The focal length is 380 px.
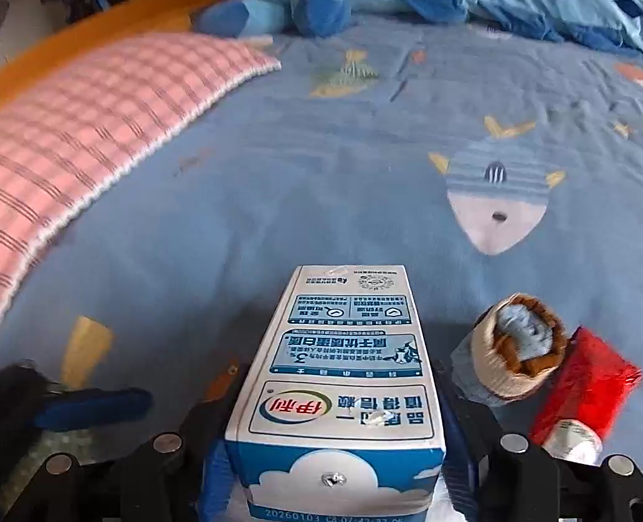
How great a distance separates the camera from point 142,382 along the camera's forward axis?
20.0 centimetres

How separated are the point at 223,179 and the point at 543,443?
328 millimetres

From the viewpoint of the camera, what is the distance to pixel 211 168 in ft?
1.214

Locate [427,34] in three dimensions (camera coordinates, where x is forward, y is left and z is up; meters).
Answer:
(0.652, -0.208, 0.459)

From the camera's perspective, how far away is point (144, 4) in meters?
0.669

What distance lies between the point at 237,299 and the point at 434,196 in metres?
0.162

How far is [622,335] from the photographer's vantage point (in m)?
0.166

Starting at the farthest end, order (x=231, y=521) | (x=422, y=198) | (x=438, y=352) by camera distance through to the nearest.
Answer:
1. (x=422, y=198)
2. (x=438, y=352)
3. (x=231, y=521)

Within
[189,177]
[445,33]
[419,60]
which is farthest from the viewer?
[445,33]

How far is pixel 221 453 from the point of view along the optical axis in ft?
0.261

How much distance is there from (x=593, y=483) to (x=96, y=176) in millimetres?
436

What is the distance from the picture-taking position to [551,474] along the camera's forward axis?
0.060 m

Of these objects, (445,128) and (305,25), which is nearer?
(445,128)

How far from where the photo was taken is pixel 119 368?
208 millimetres

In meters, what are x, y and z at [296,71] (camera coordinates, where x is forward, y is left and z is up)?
(0.581, 0.044, 0.316)

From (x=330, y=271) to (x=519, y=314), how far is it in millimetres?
88

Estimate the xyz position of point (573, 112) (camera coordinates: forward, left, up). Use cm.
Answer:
(37.2, -30.8, 18.8)

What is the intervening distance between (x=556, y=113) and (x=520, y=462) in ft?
1.477

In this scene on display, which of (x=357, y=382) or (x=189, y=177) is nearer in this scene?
(x=357, y=382)

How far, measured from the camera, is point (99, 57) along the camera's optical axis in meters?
0.450

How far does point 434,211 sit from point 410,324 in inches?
6.28

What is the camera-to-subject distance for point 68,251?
0.288 m

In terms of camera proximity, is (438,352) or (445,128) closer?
(438,352)
